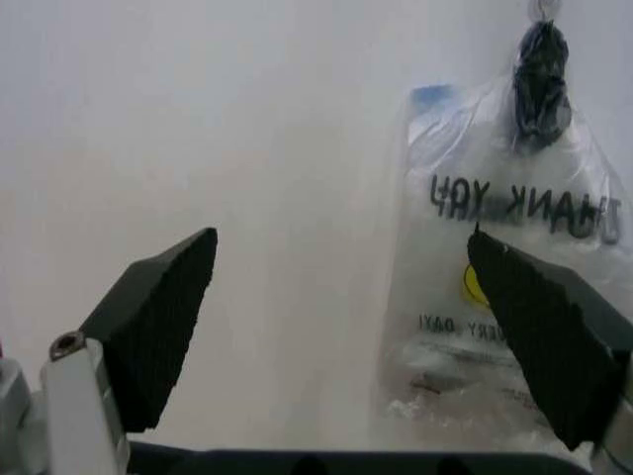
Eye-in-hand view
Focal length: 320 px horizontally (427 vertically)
farther item, the surface at (335,295) vs the surface at (486,194): the surface at (335,295)
estimated depth of the surface at (523,243): 17.3 inches
the surface at (445,333) z-depth: 17.7 inches
